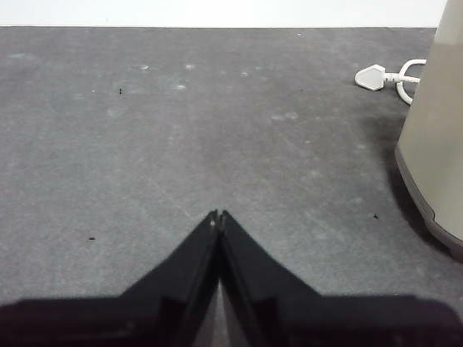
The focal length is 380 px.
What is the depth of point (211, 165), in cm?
35.4
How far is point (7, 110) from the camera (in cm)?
42.4
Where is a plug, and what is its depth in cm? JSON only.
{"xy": [369, 78], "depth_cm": 51.3}
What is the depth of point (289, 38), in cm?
68.4
